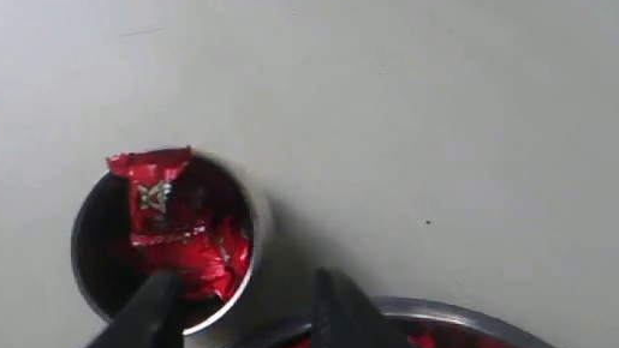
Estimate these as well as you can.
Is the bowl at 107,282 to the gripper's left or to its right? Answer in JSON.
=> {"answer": "left"}
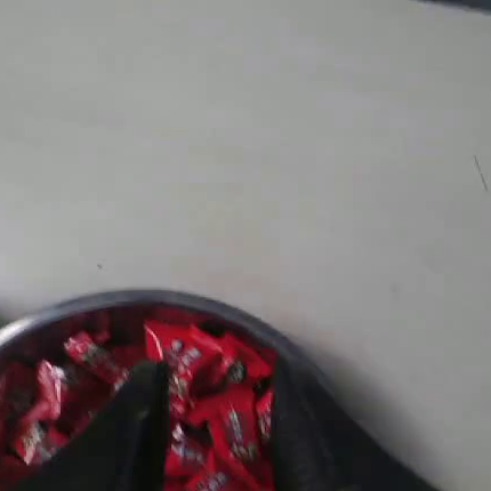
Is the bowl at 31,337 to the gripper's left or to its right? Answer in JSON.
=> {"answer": "left"}
